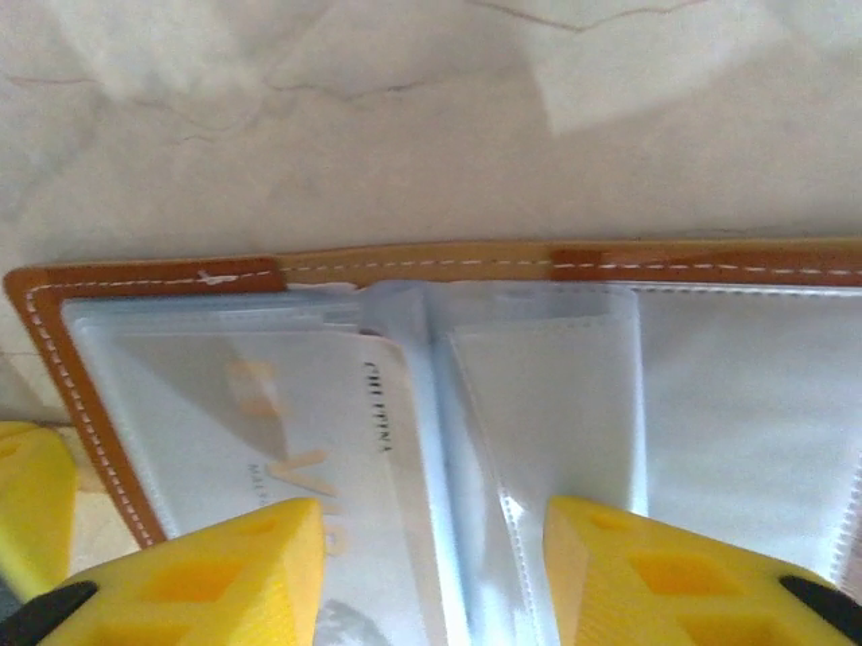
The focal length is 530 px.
With respect to the fingers, the pale whitish credit card at column 256, row 417 is located on the left.
Looking through the wrist camera, the vertical separation between the gripper's forward line and the pale whitish credit card at column 256, row 417 is 1.4 cm up.
The approach depth from the fingertips to the pale whitish credit card at column 256, row 417 is about 1.2 cm.
